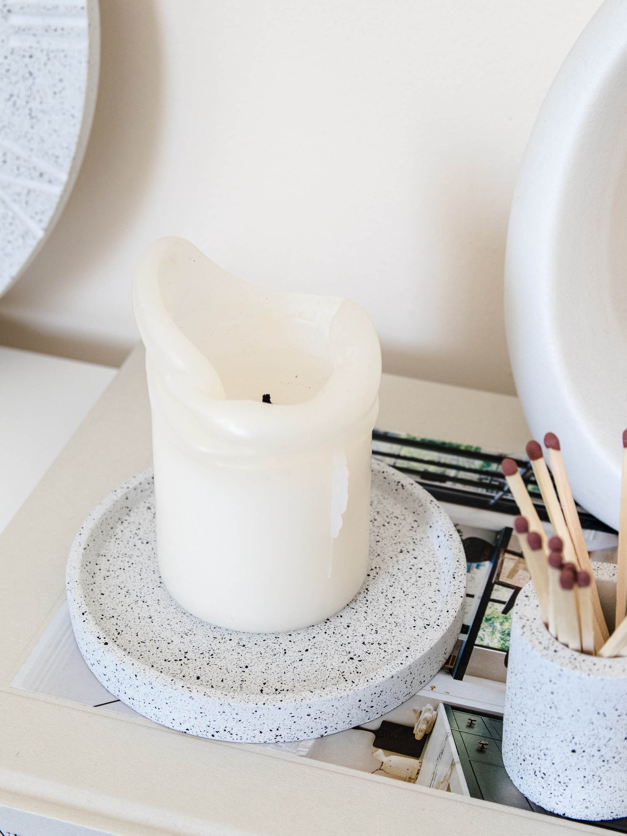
Estimate the real-world distance between the wooden matchstick seen at (574,526) and the white pillar candle seen at (257,452).
0.095 m
Estimate the real-world distance between the tray rim seen at (270,699) and the speckled terrazzo tray seen at (267,664).
0.020 m
Estimate the real-world distance between the spot at (278,522) and the spot at (610,668).
0.106 m
Estimate the real-world distance between the spot at (123,572) and the spot at (226,465).
0.082 m
